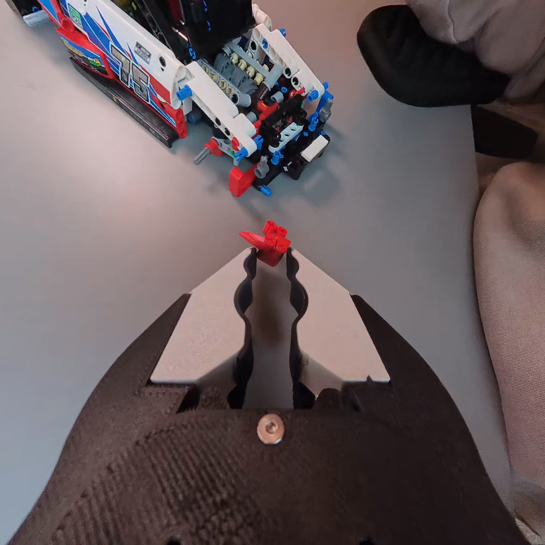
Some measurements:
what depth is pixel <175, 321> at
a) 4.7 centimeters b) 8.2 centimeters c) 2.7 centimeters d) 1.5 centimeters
b
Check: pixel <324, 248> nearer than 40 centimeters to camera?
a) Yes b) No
a
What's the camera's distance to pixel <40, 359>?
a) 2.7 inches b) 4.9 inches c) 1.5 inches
b
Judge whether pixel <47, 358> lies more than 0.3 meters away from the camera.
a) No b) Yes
a
